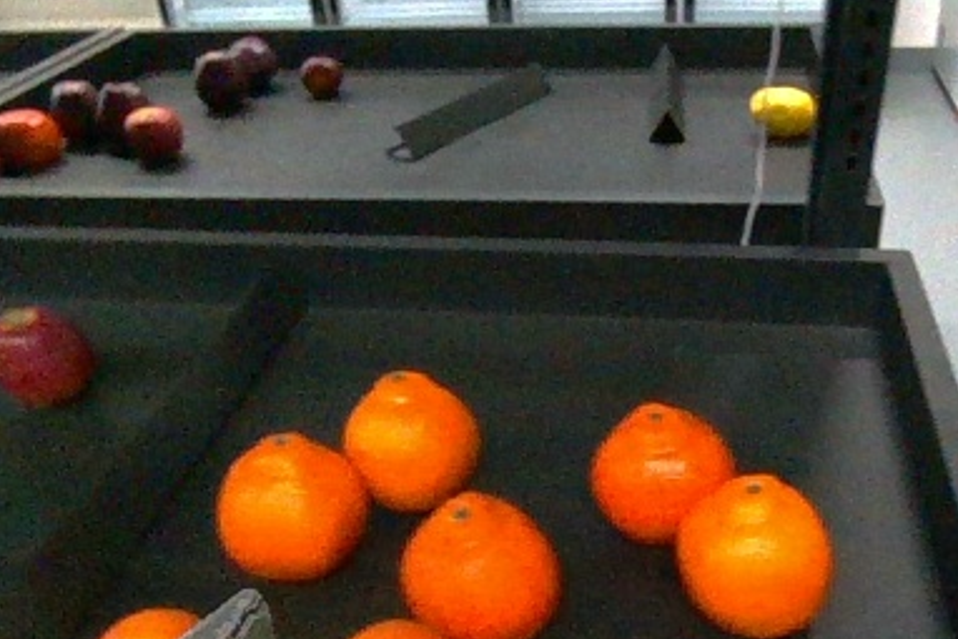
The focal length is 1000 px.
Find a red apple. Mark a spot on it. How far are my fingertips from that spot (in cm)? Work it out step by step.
Where the fingertips would meet: pixel (678, 634), depth ≈ 10.0 cm
Red apple: pixel (38, 354), depth ≈ 83.8 cm
Forward = object depth − fingertip depth = 83.8 − 10.0 = 73.8 cm
Right of the fingertips ≈ -48.2 cm
Down from the fingertips ≈ -7.0 cm
Distance = √(forward² + right² + down²) = √(73.8² + (-48.2)² + (-7.0)²) = 88.4 cm
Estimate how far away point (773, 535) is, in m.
0.579
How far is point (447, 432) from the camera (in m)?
0.707
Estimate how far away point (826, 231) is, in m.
0.992
